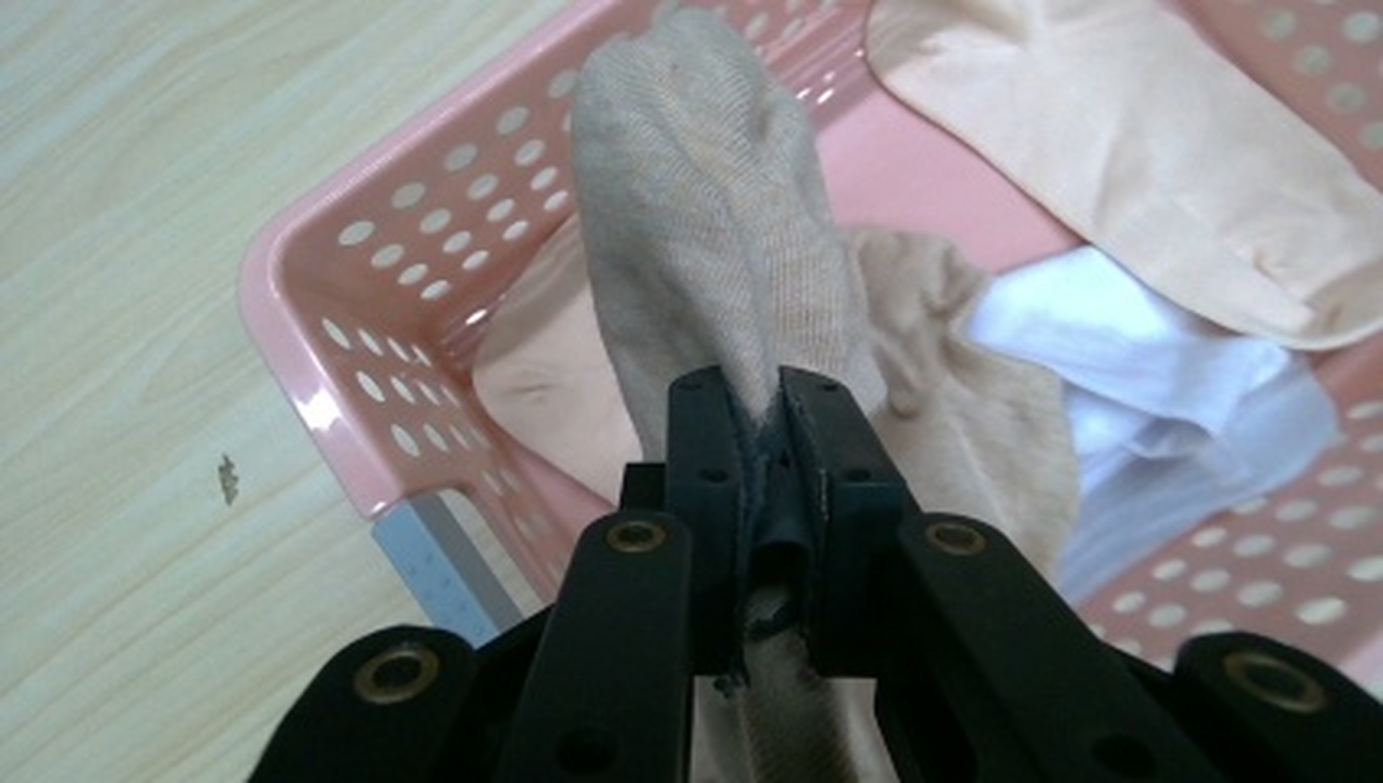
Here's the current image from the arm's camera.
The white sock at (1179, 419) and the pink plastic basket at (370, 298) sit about 22.0 cm from each other.
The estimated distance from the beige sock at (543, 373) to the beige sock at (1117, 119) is 20.5 cm.
